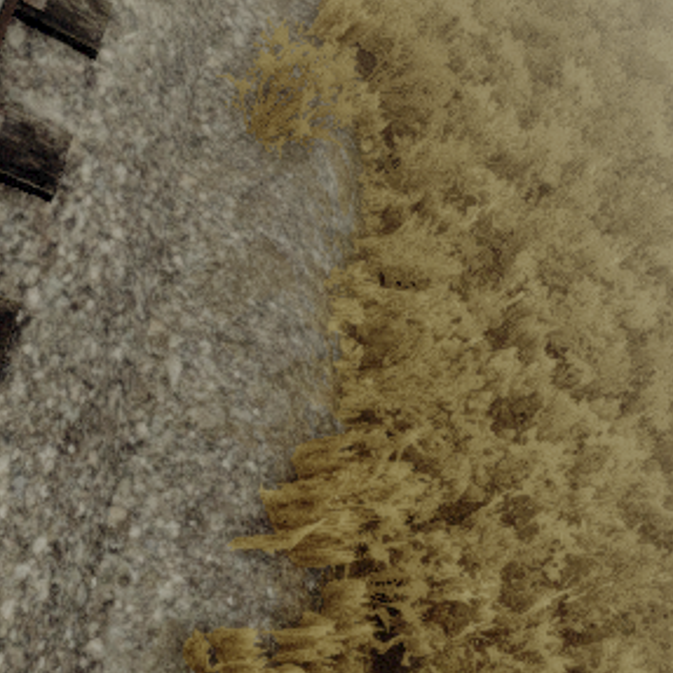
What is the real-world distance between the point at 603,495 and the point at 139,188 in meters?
3.97

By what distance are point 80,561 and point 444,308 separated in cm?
318

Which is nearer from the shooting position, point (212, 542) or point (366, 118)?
point (212, 542)

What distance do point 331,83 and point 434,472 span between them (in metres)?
2.49

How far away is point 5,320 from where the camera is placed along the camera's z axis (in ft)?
10.7

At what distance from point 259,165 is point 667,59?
283 inches

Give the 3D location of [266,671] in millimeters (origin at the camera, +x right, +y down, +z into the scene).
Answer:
(-301, 1454, 3105)

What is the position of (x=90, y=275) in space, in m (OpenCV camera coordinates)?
(-1.12, -0.25, 3.68)

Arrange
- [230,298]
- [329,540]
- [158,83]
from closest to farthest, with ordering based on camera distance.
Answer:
[329,540]
[230,298]
[158,83]

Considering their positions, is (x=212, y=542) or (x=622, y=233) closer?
(x=212, y=542)

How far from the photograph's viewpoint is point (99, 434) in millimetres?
3381

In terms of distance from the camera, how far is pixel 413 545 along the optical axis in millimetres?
4631

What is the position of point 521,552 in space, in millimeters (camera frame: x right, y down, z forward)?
(1351, 1579, 5187)

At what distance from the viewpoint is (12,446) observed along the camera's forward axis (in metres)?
3.07

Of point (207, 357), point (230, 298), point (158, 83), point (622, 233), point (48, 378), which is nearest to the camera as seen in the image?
point (48, 378)

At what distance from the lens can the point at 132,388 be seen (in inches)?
143

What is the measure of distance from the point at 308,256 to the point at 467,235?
2087mm

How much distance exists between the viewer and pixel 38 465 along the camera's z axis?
3.11 metres

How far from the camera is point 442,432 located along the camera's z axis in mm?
4677

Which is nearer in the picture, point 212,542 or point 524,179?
point 212,542

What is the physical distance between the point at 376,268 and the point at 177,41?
1955mm

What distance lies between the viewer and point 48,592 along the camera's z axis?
293 cm

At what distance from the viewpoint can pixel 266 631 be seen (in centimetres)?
341
